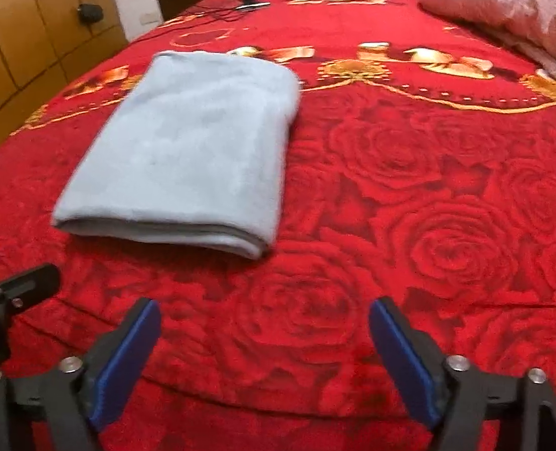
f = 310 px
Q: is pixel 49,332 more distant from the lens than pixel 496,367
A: yep
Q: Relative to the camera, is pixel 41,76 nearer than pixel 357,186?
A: nope
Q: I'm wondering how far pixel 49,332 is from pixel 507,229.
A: Looks like 30.4cm.
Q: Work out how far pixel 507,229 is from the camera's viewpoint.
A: Maybe 15.7cm.
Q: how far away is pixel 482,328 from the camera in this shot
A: The camera is 12.7cm from pixel 482,328.
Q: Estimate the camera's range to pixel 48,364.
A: 14.0cm.
